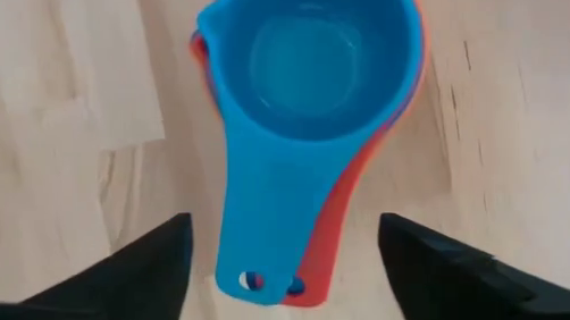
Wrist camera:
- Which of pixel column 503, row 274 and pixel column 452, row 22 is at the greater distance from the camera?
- pixel column 452, row 22
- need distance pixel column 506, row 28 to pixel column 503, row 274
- approx. 15.6 cm
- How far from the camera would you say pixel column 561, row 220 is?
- approx. 18.6 cm
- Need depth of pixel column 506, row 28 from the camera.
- approx. 18.5 cm
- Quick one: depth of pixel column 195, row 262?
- approx. 19.3 cm
